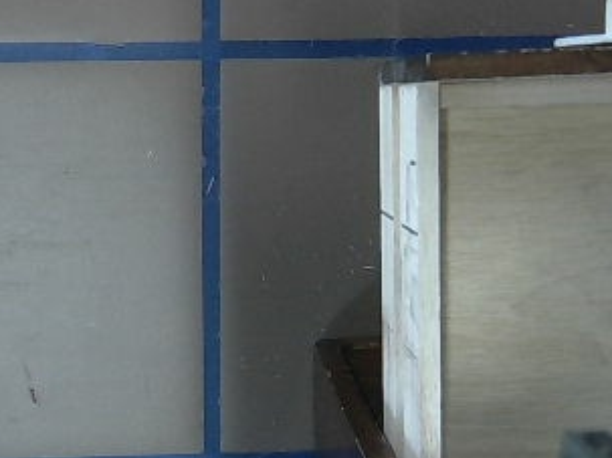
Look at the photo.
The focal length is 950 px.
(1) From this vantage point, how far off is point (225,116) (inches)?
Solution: 19.9 inches
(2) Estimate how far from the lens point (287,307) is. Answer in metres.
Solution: 0.534 metres
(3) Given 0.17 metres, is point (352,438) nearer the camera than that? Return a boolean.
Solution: False
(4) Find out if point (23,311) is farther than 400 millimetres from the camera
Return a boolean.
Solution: True
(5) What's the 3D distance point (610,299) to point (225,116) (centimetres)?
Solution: 21.3 centimetres
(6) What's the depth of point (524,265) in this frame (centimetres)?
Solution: 41.5 centimetres
